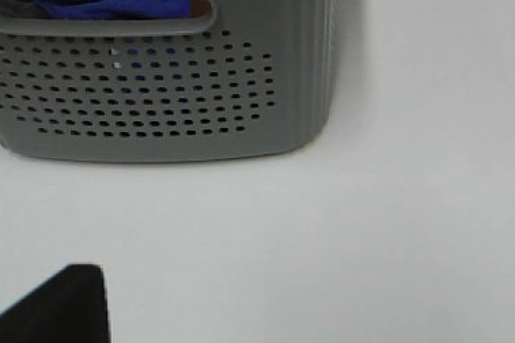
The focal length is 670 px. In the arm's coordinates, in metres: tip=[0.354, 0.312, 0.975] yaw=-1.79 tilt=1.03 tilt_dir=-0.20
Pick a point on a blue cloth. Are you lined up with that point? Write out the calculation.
Blue cloth: at (108, 3)
Going straight down, the gripper lands: below the picture
Error right in the picture ≈ -0.135 m
Error up in the picture ≈ 0.285 m
Picture right, in the arm's axes = (cos(yaw), sin(yaw)) = (cos(-1.79), sin(-1.79)) = (-0.217, -0.976)
Picture up, in the arm's axes = (-sin(yaw), cos(yaw)) = (0.976, -0.217)
Move = error right × picture right + error up × picture up = -0.135 × (-0.217, -0.976) + 0.285 × (0.976, -0.217) = (0.307, 0.070) m
New position = tip + move = (0.354, 0.312) + (0.307, 0.070) = (0.661, 0.382) m
Length of the move = √(0.307² + 0.070²) = 0.315 m
Lined up (within 0.02 m)? 0.315 ≥ 0.02, so no
